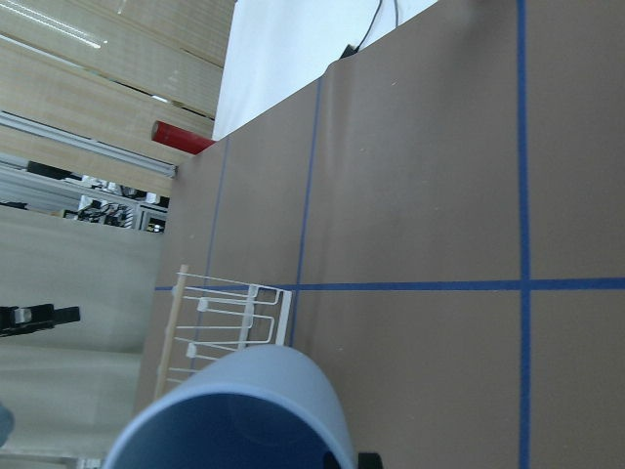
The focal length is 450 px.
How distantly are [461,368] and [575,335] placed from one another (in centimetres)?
12.3

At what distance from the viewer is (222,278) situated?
1010mm

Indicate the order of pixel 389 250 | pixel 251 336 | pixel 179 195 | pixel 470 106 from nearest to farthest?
1. pixel 470 106
2. pixel 389 250
3. pixel 251 336
4. pixel 179 195

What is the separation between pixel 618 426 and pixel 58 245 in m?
1.861

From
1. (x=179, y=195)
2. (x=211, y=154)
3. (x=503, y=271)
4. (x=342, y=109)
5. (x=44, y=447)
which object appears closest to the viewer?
(x=503, y=271)

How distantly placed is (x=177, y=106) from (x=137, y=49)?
10.50 inches

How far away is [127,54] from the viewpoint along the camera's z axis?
1.792 m

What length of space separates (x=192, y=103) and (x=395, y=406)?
167.4 centimetres

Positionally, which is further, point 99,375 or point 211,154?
point 99,375

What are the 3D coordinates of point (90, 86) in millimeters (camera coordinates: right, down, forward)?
(-827, -544, 1672)

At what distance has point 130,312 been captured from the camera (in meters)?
1.843

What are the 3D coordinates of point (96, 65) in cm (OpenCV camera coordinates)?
(-81.7, -63.0, 169.7)

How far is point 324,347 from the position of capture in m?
0.667

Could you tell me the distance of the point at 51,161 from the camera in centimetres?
170.7

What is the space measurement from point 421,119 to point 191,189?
2.843 ft

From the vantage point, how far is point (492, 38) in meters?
0.534

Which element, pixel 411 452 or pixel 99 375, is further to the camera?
pixel 99 375

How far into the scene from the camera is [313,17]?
108.6 cm

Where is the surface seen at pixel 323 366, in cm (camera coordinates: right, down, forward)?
(1.6, 19.6, 66.1)

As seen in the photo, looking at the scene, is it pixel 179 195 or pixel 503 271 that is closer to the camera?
pixel 503 271

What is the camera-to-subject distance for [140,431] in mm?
146

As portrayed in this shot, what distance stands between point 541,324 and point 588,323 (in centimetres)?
4.1

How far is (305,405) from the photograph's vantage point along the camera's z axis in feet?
0.445
